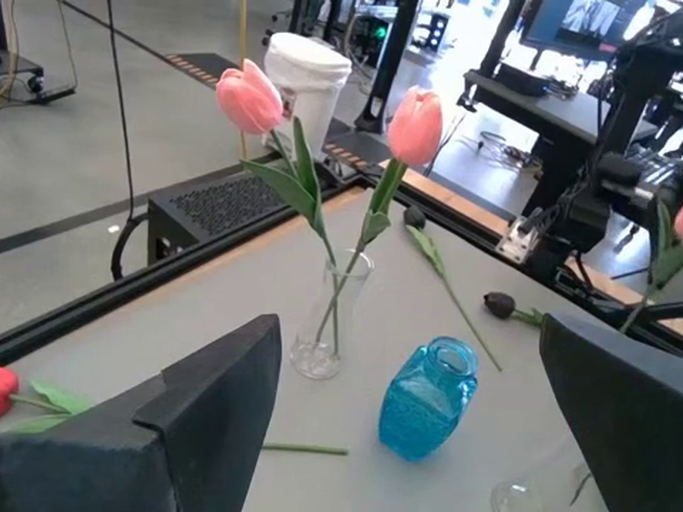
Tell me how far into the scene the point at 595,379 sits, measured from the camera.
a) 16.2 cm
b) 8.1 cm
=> b
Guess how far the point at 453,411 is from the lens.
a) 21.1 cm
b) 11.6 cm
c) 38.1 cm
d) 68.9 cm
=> c
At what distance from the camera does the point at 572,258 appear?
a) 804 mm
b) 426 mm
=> a
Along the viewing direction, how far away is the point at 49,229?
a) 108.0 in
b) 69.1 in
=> b
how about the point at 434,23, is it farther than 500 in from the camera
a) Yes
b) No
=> b
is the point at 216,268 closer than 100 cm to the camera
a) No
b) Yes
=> b
